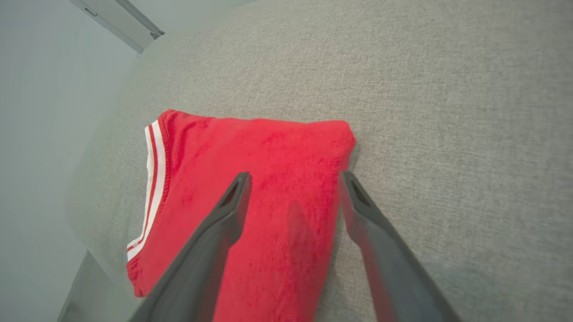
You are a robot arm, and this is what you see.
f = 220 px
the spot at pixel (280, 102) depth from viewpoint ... 8.0 in
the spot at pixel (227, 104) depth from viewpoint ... 9.4 in
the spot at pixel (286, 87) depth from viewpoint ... 8.1 in
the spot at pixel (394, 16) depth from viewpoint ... 7.1 in
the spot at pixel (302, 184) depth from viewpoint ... 5.5 in
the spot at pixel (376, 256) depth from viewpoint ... 2.7 in
